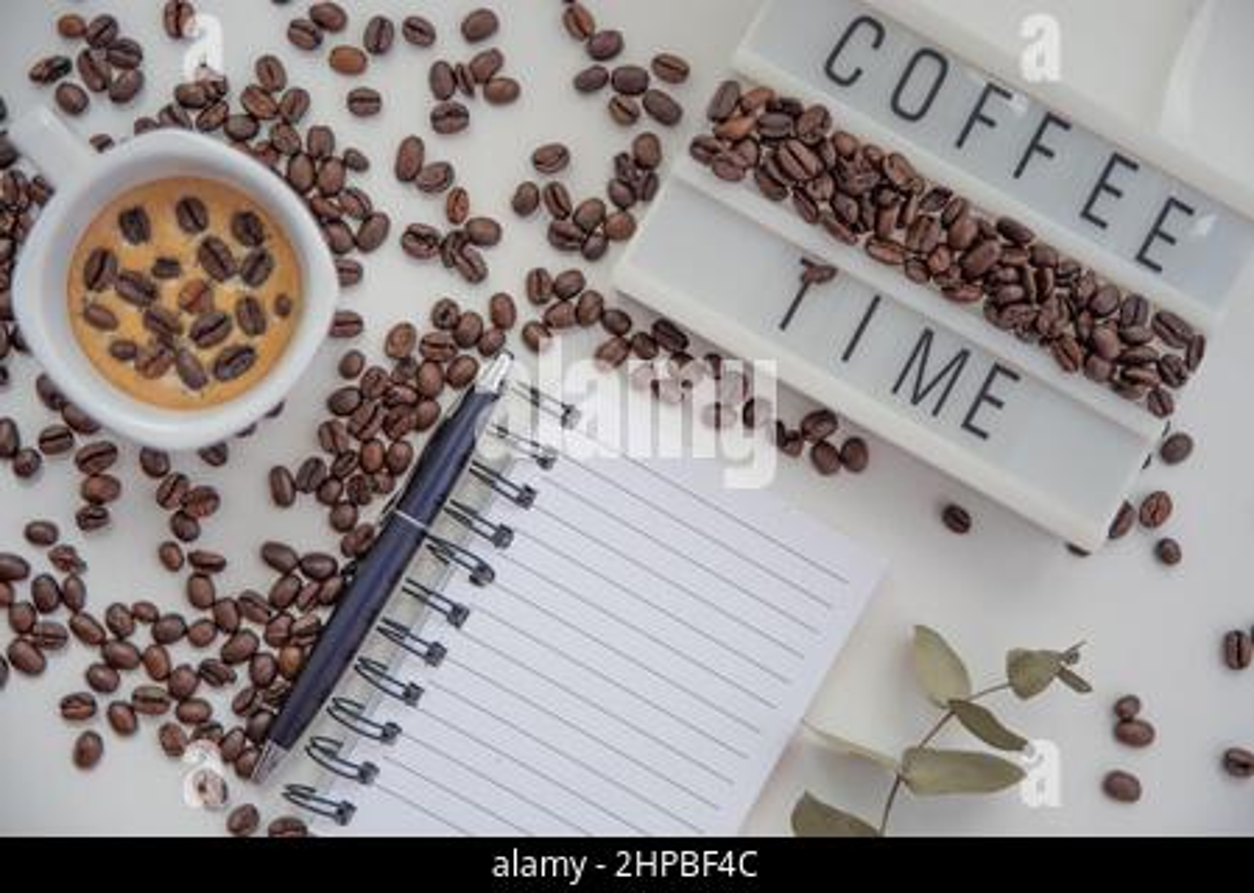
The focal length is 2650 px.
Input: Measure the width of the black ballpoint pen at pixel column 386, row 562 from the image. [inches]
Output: 0.4 in
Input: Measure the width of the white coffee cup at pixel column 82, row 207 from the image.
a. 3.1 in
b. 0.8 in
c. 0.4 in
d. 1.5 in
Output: a.
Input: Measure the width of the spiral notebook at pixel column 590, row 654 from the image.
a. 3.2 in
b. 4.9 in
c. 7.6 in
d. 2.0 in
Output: b.
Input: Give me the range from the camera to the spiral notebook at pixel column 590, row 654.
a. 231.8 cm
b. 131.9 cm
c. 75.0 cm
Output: c.
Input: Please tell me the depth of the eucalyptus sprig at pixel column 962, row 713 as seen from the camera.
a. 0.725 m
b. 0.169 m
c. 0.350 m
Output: a.
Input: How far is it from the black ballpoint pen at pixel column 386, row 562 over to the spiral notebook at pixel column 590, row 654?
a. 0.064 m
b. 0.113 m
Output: a.
